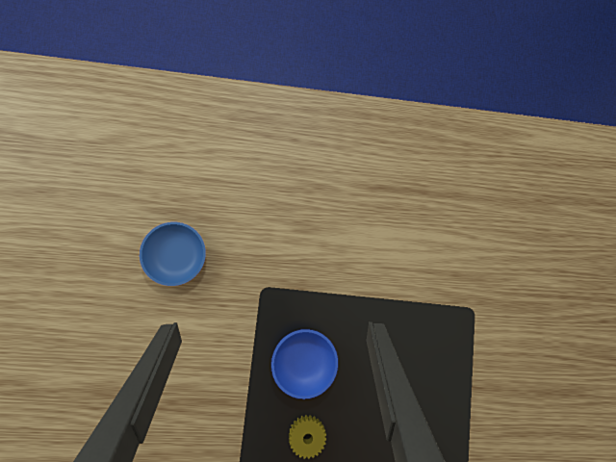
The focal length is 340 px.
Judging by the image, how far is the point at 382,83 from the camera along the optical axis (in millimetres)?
1278

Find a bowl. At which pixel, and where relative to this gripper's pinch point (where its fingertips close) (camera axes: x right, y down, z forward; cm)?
[304, 364], offset (0.8, 13.2, 30.7)

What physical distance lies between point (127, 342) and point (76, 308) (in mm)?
74

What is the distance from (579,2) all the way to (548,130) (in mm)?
1427

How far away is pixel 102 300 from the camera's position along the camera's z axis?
419mm

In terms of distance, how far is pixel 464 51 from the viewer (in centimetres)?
132.9

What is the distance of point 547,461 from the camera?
45.6 centimetres

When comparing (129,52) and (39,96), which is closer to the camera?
(39,96)

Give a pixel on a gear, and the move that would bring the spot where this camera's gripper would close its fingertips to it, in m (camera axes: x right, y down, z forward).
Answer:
[309, 444], offset (0.014, 0.223, 0.289)

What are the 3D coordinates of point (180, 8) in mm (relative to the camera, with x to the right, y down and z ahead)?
(-460, -804, 1227)

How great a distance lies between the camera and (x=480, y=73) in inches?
52.20

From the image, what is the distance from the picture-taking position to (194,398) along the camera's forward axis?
1.371ft

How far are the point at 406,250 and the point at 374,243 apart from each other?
46 mm

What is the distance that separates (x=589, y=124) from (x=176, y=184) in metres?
0.615

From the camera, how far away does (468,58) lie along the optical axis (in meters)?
1.328

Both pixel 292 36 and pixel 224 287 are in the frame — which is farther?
pixel 292 36

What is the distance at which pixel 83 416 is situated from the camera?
1.322 feet

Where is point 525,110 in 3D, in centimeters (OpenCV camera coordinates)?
(84.8, -47.2, 132.9)
